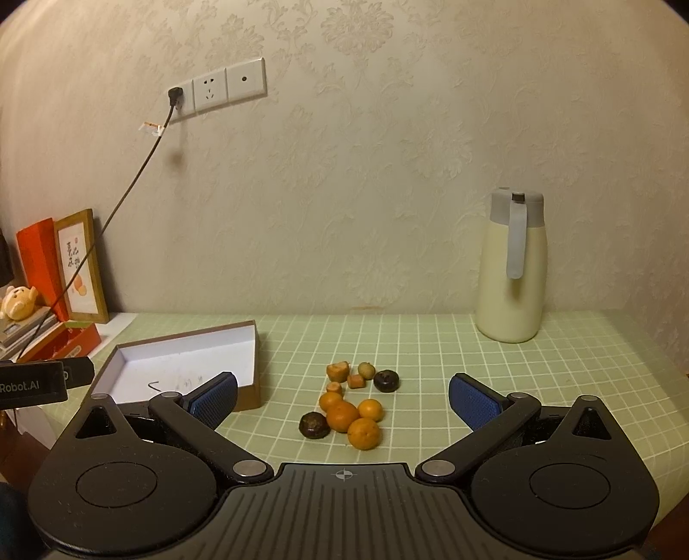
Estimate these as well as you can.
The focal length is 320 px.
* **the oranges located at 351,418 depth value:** 0.40 m.
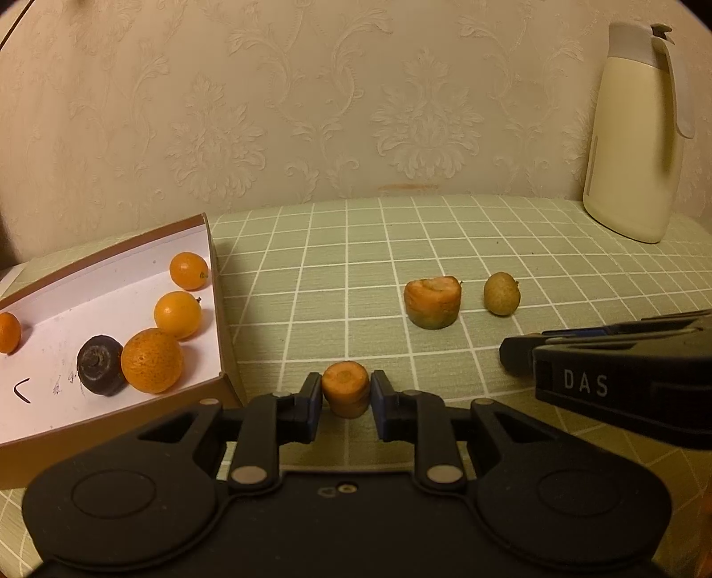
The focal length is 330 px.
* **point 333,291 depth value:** 0.25 m.
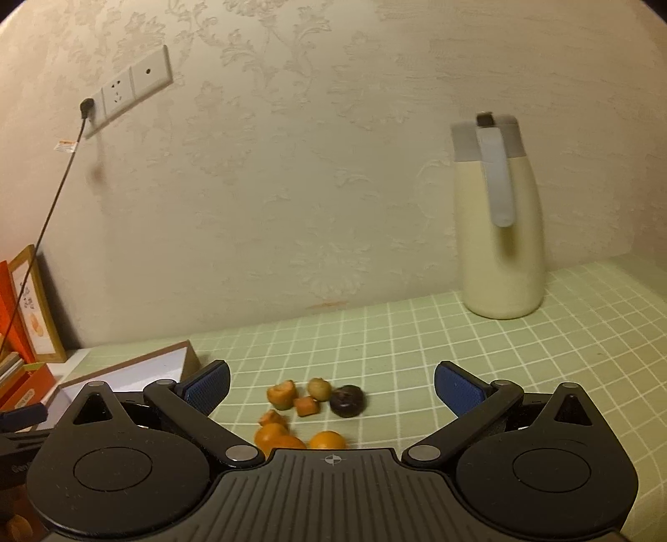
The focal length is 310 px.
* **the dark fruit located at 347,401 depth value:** 0.31 m.
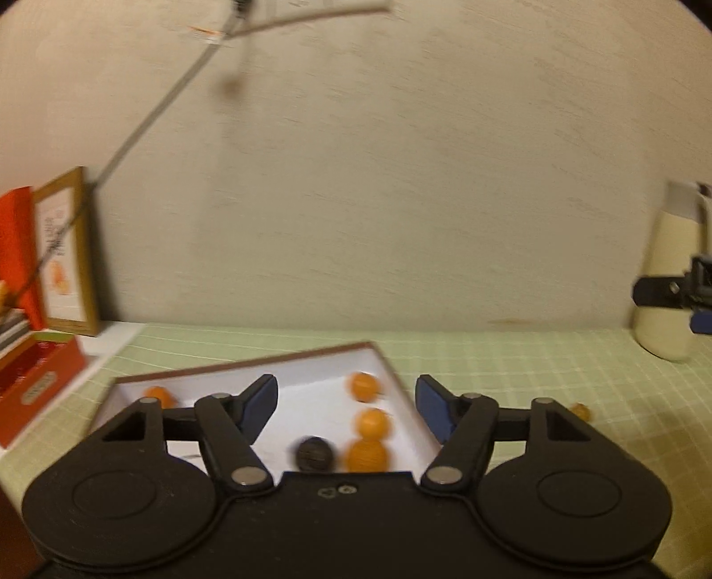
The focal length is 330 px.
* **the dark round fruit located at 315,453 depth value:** 0.26 m.
